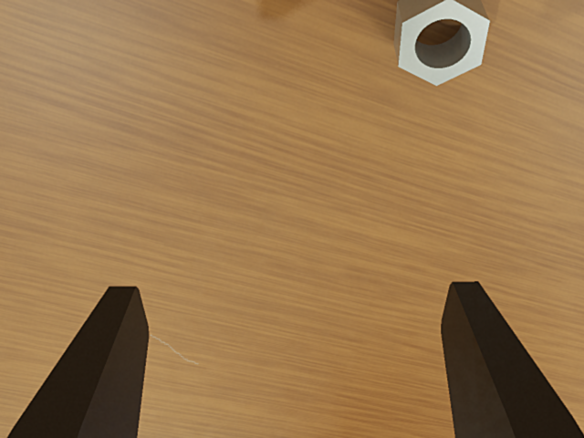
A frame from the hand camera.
### What is the Euclidean distance from the gripper fingertips to pixel (26, 315), in inches? Roughly is fine. Number only.
5

### Is pixel (82, 128) on the gripper's right or left side?
left

### Is the nut on the left or right of the gripper as seen in the photo?
right

### If the gripper were to line up with pixel (123, 269), would it shift left or right?
left

